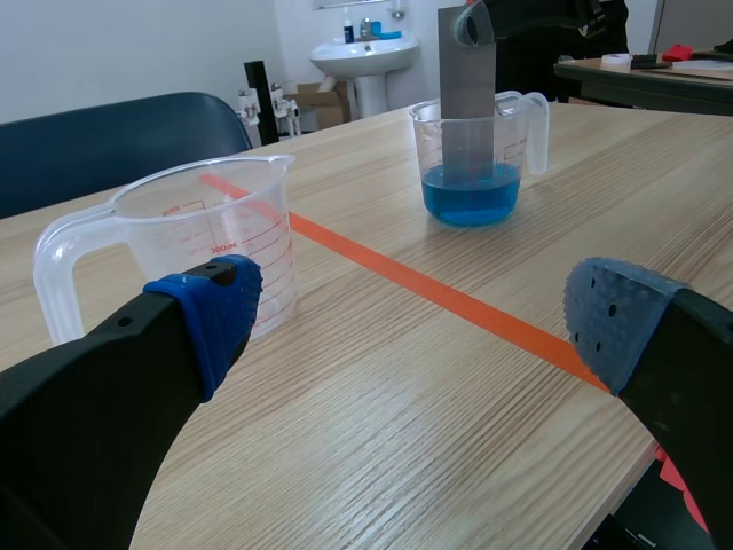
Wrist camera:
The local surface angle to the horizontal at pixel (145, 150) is 58°.
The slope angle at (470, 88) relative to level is 90°.
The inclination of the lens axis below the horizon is 30°.
